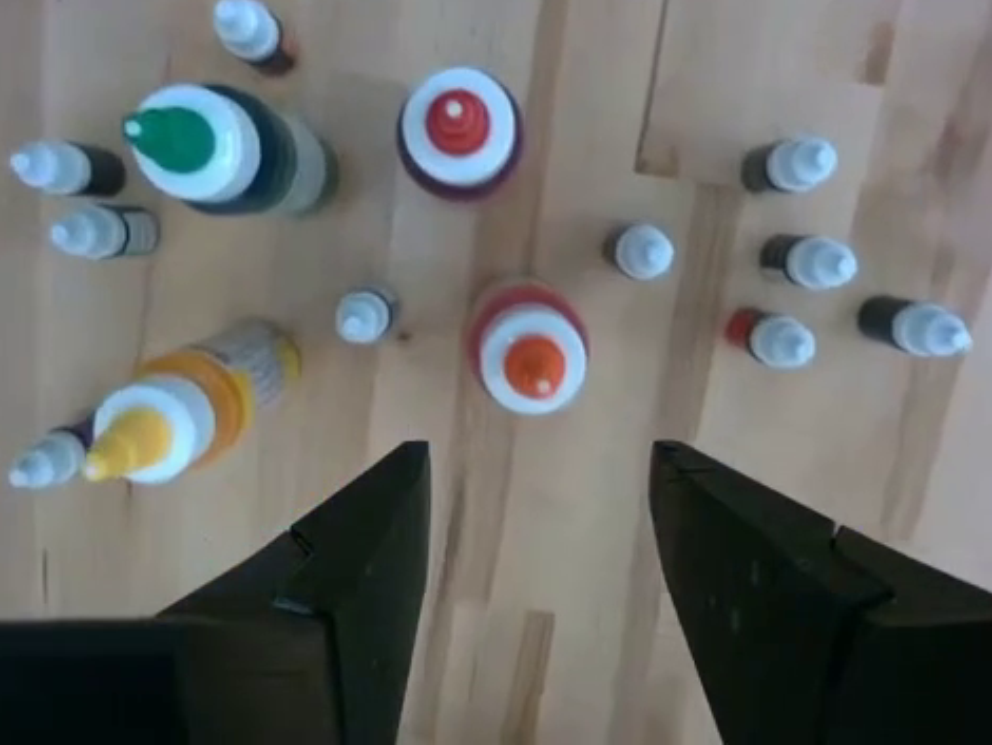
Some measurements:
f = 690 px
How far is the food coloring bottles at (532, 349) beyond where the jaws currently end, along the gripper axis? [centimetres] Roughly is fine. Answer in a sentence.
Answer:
It's 6 cm.
